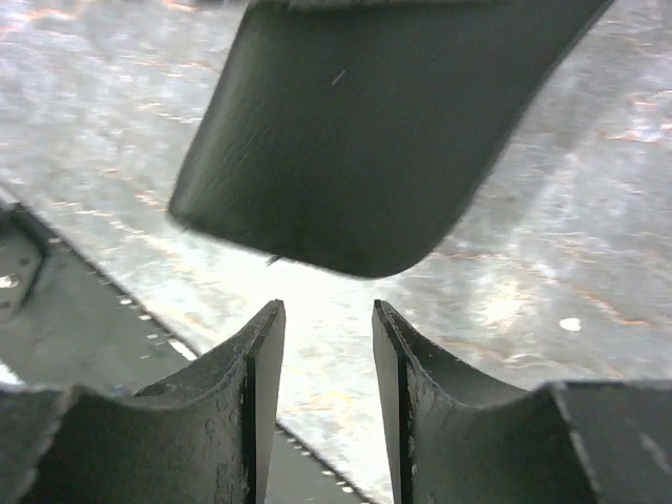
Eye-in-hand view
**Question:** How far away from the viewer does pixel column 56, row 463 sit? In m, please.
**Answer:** 0.032 m

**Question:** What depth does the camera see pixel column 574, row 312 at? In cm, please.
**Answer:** 20.4 cm

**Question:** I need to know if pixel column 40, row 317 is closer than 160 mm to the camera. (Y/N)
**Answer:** N

